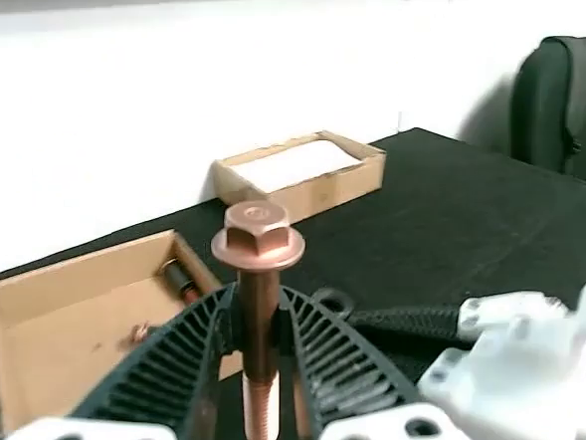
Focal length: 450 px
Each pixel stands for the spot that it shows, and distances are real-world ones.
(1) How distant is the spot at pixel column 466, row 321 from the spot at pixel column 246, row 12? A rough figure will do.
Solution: 46 centimeters
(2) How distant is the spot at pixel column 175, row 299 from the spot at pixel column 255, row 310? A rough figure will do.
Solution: 33 centimeters
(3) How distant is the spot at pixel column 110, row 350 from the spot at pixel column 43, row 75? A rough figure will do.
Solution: 25 centimeters
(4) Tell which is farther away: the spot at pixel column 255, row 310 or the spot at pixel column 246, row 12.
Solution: the spot at pixel column 246, row 12
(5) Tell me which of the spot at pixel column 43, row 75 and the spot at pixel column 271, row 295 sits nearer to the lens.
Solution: the spot at pixel column 271, row 295
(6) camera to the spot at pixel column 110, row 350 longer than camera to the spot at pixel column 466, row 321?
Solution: yes
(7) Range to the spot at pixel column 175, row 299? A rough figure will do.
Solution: 42 centimeters
